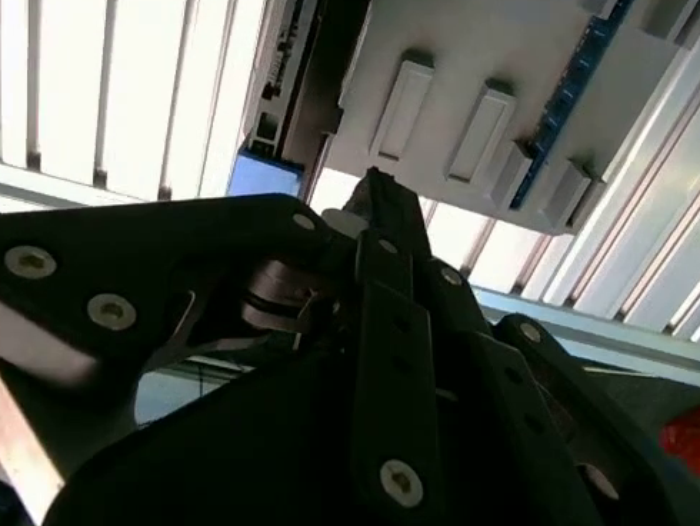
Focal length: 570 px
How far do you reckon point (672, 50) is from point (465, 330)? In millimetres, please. About 260 millimetres apart.
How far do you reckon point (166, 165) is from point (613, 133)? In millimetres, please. About 260 millimetres apart.
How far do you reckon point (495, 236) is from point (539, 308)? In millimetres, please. About 67 millimetres apart.
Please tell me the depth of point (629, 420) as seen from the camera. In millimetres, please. Somewhere near 108 millimetres.
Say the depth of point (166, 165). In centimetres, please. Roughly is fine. Depth: 34 centimetres.
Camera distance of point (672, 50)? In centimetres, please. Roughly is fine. I'd say 29 centimetres.
